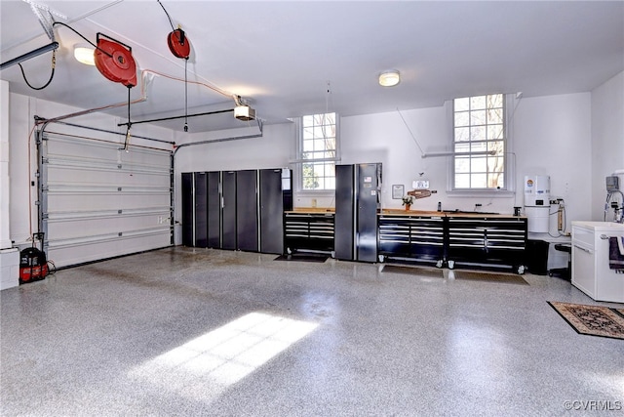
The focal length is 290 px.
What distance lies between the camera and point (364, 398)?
5.81ft

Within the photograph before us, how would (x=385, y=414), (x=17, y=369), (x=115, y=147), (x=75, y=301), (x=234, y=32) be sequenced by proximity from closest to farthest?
(x=385, y=414) < (x=17, y=369) < (x=234, y=32) < (x=75, y=301) < (x=115, y=147)

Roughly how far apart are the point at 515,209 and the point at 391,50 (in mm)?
3305

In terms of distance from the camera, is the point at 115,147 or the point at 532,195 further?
the point at 115,147

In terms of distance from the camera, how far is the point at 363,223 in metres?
5.32

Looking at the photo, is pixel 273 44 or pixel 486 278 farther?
pixel 486 278

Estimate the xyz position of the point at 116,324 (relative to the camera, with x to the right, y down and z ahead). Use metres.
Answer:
(-1.88, 1.12, 2.81)

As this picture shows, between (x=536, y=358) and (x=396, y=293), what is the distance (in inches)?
62.7

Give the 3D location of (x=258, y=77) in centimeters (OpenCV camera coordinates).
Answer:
(-72, -176, 394)

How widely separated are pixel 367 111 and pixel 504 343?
14.3ft

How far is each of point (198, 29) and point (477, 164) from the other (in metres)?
4.64

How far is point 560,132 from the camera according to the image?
464 cm

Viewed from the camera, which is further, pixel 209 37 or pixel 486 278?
pixel 486 278

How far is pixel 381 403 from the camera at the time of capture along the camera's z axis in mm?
1727

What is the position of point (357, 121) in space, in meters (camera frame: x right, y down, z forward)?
(0.91, -1.74, 5.84)

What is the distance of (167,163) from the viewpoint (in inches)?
271

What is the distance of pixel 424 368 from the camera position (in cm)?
207

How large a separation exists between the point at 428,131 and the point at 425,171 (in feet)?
2.40

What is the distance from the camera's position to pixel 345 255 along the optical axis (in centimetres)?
547

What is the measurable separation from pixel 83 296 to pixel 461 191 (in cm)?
579

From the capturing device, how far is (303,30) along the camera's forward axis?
2826mm

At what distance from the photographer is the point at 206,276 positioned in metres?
4.43

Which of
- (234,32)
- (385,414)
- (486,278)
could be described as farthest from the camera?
(486,278)
